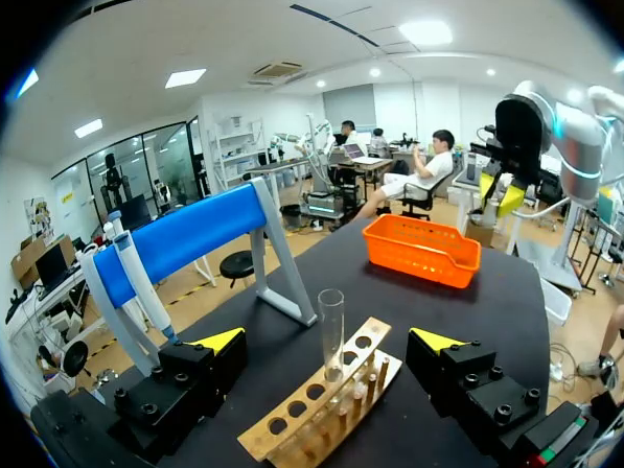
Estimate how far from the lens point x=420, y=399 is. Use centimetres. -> Close to 22.2 cm.
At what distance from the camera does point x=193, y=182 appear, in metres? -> Estimated at 5.176 m.
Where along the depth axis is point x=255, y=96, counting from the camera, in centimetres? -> Close to 441.5 cm.
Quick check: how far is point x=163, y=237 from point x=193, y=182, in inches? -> My estimate is 233.0 in.
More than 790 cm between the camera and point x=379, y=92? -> nope
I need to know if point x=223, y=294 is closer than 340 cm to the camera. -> yep
